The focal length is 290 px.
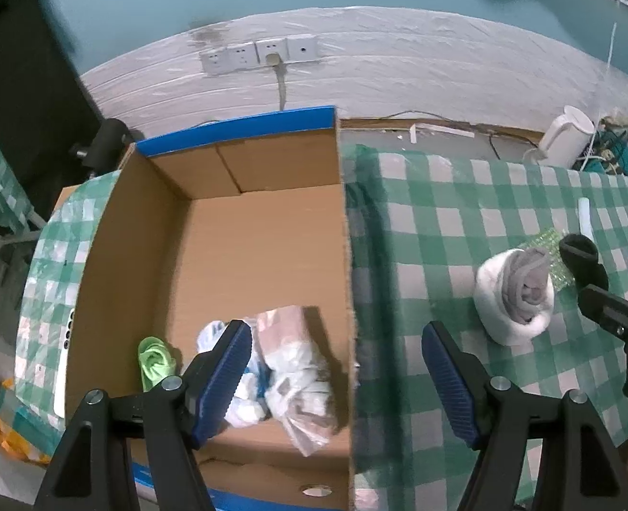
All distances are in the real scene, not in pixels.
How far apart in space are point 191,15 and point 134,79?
312mm

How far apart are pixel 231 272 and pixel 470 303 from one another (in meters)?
0.248

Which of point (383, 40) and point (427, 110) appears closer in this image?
point (383, 40)

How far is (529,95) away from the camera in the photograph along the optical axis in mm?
636

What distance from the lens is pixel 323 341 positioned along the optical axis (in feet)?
0.847

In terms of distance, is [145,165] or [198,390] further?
[145,165]

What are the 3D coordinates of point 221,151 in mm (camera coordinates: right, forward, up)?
(-96, 277, 105)

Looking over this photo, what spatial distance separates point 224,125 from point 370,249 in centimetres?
18.4

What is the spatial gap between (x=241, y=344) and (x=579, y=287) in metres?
0.383

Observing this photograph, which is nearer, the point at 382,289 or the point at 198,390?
the point at 198,390

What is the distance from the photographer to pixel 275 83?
74.3cm

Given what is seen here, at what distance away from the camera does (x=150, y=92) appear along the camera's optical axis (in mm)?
745

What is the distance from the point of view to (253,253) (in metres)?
0.307

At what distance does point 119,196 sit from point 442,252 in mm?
335

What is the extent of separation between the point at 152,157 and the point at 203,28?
58.0 cm

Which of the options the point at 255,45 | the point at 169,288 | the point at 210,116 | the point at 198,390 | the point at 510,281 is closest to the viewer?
the point at 198,390

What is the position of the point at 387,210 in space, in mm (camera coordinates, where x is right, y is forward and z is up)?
(76, 292, 46)

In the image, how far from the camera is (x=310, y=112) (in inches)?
9.06

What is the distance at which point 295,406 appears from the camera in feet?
0.629

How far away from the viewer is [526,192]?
30.0 cm

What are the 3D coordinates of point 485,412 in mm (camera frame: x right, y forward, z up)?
(45, 61, -43)

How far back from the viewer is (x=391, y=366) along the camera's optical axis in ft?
0.760

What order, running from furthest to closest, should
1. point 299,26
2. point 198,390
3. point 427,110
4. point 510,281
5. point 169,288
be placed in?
point 427,110 > point 299,26 > point 169,288 > point 510,281 > point 198,390
